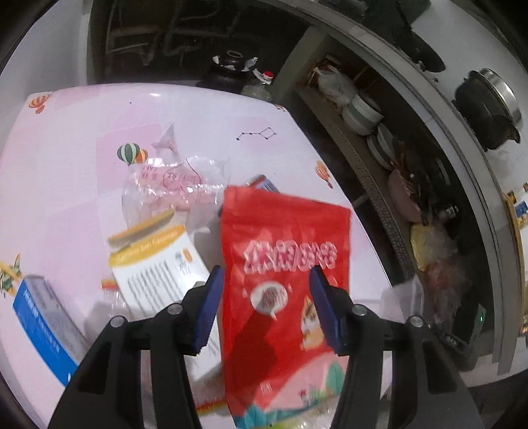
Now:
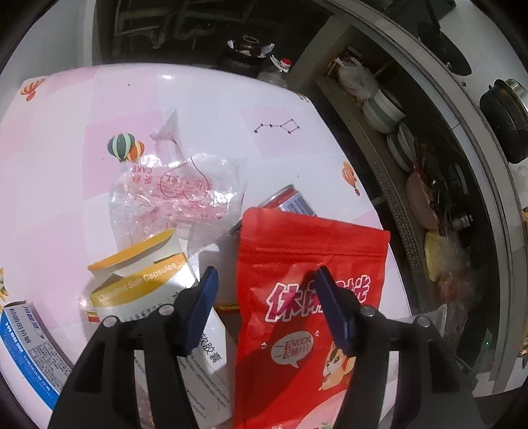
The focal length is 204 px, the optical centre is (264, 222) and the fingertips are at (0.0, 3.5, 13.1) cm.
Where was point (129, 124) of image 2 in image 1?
[133, 135]
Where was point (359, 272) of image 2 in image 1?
[323, 240]
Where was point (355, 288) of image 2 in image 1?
[321, 253]
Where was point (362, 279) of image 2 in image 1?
[326, 246]
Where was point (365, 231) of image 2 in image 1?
[326, 207]
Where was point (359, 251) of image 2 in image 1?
[322, 222]
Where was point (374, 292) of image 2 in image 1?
[342, 261]
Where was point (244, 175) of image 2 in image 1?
[228, 172]
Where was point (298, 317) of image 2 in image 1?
[271, 271]
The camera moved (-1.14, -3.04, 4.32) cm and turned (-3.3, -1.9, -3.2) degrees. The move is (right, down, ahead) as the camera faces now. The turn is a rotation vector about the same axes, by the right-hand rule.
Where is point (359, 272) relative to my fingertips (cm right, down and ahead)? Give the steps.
Match in image 1: (323, 240)
Lens distortion: too large to triangulate
Estimated depth: about 14.2 cm
Right of the camera: about 7.4 cm
Down from the camera: about 3.9 cm
Offset = (right, down, depth) - fingertips = (7.4, 3.9, 14.2) - (0.0, 3.5, 13.1) = (7.4, 0.4, 1.1) cm
Would the fingertips close on that exact spot? no
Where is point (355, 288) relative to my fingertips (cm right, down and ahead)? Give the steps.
Match in image 1: (321, 253)
Lens distortion: too large to triangulate
Estimated depth: about 14.0 cm
Right of the camera: about 7.0 cm
Down from the camera: about 5.1 cm
Offset = (right, down, depth) - fingertips = (7.0, 5.1, 14.0) - (0.0, 3.5, 13.1) = (7.0, 1.6, 0.9) cm
Would the fingertips close on that exact spot? no
